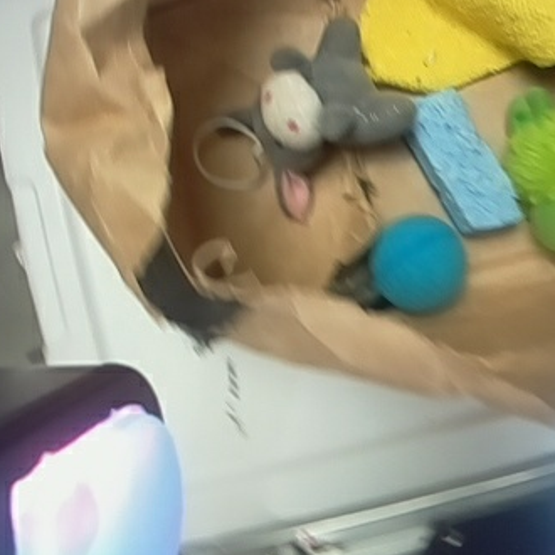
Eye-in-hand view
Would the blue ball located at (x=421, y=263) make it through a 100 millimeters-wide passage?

Yes

